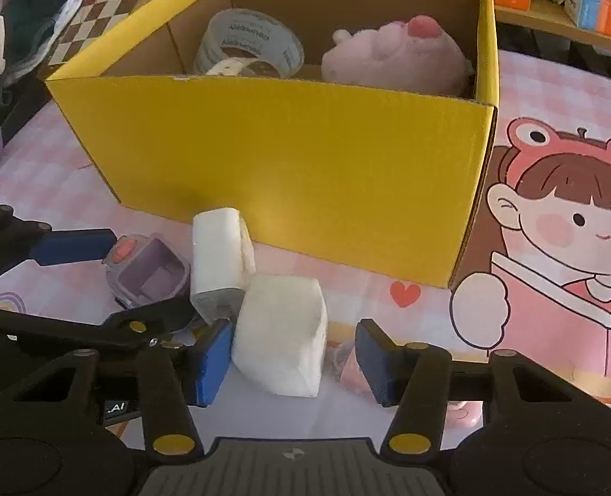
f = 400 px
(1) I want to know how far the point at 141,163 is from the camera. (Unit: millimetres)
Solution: Somewhere near 219 mm.
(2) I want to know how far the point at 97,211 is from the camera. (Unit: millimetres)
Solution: Somewhere near 285 mm.
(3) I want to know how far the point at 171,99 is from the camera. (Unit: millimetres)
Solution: Somewhere near 163 mm.
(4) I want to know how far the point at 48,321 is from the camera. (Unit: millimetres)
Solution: Somewhere near 126 mm.
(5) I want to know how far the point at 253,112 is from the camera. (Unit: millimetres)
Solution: Somewhere near 153 mm.
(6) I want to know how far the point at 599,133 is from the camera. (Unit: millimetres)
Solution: Somewhere near 263 mm.
